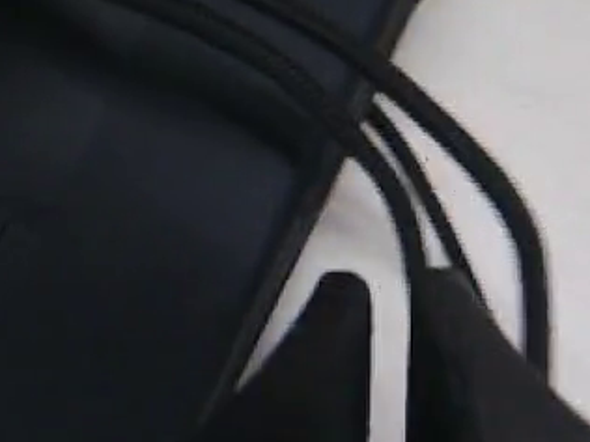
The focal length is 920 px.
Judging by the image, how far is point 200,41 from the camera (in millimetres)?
274

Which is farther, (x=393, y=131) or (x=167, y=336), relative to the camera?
(x=393, y=131)

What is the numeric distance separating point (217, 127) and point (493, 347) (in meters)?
0.186

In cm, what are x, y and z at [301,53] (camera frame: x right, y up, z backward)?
(0.2, 5.0, -27.2)

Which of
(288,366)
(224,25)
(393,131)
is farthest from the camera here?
(393,131)

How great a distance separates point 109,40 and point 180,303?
0.080 metres

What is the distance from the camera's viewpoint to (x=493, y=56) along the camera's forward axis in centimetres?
33.8

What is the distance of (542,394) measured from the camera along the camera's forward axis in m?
0.086

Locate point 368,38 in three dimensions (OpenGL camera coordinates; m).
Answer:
(0.022, 0.055, -0.271)

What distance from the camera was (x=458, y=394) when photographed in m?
0.086

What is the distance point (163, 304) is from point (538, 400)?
0.627ft

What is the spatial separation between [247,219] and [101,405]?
0.209 ft

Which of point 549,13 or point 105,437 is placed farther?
point 549,13

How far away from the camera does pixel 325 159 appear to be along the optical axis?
10.83 inches

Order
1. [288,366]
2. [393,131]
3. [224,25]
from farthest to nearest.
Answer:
[393,131], [224,25], [288,366]

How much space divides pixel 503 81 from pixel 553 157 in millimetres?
34

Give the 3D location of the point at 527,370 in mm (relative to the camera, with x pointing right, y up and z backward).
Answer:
(23, -15, -91)

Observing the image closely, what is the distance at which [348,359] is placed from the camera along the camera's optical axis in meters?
0.094

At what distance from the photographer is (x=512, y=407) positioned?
0.083 metres

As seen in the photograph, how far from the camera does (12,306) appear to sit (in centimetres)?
26.7

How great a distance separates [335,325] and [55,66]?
0.197m

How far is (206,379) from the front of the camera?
264mm

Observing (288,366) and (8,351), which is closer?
(288,366)
